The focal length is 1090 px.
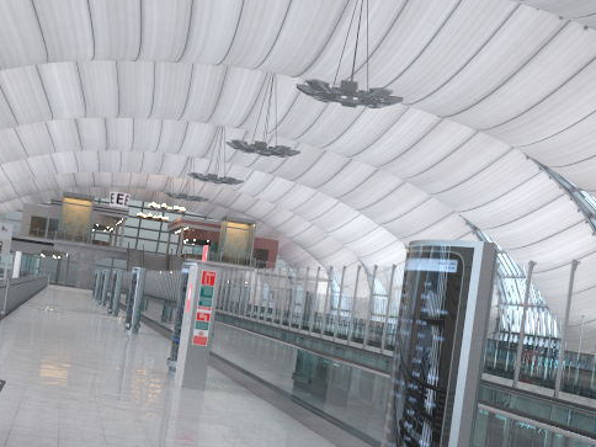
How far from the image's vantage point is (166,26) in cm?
4495

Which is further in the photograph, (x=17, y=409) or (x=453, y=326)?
(x=17, y=409)

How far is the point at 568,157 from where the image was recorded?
168ft

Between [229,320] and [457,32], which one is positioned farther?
[457,32]

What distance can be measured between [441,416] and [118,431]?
548 centimetres

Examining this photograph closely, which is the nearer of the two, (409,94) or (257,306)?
(257,306)

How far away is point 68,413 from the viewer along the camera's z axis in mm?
11255

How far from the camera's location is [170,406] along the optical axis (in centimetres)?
1313

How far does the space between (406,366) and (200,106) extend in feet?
195

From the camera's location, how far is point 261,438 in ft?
36.9

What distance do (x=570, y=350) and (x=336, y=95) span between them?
30.7 meters

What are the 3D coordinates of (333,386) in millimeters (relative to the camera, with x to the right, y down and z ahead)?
(403, 1867, 12456)

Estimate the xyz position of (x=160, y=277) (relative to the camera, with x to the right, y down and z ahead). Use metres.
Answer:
(-6.88, 2.73, 54.69)

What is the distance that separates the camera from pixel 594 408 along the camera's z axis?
897cm

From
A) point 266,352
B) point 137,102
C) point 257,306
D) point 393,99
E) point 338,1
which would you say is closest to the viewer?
point 266,352

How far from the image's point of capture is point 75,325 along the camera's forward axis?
30856 millimetres

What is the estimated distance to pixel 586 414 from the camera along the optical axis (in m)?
9.09

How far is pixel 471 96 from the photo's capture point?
160 ft

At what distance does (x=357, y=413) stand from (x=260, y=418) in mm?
2248

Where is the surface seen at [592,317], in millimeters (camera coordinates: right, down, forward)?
(2666, 847, 9829)

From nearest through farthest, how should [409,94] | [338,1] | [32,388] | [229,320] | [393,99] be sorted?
[32,388]
[229,320]
[393,99]
[338,1]
[409,94]

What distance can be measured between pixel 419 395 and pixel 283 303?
17832 millimetres

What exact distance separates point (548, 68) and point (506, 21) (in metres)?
3.28
